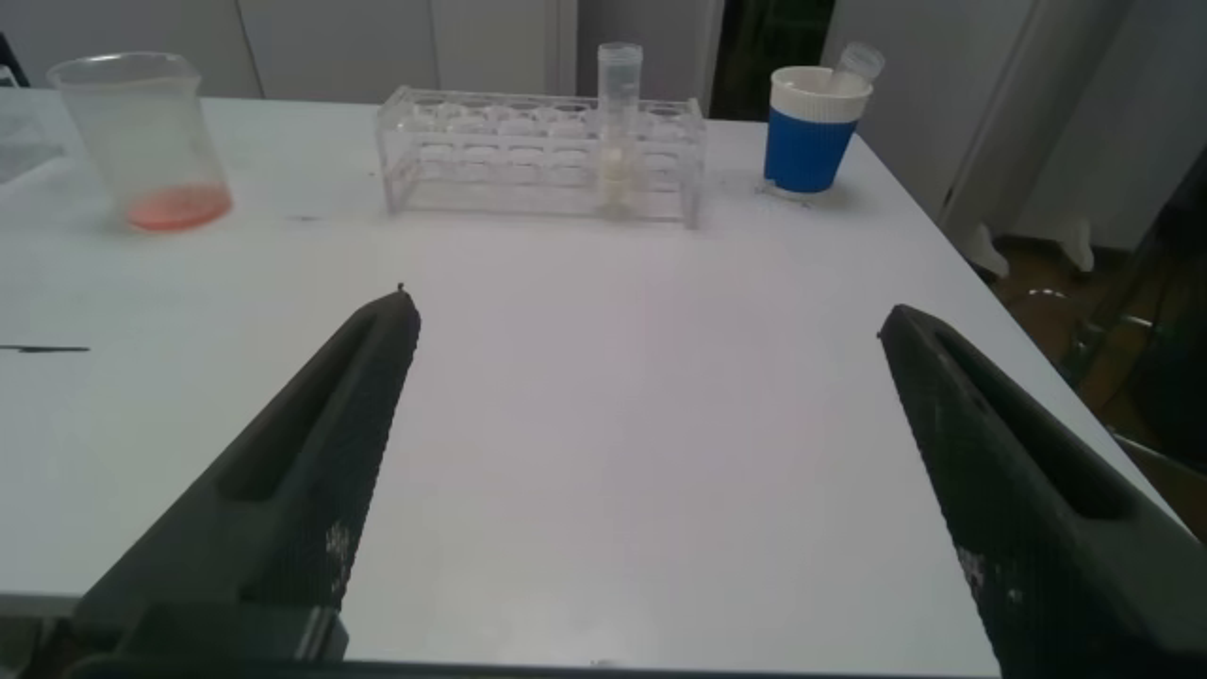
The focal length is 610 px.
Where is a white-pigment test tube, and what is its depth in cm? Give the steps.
Pixel: (619, 129)
Edge pixels: (617, 217), (620, 44)
Apparent size = √((620 - 617)² + (217 - 44)²) = 173 px
Real size ≈ 12.2 cm
Distance from the camera = focal length · real size / apparent size = 610 · 12.2 / 173 = 43.0 cm
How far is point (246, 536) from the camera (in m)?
0.070
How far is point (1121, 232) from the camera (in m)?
1.743
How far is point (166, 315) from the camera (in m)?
0.363
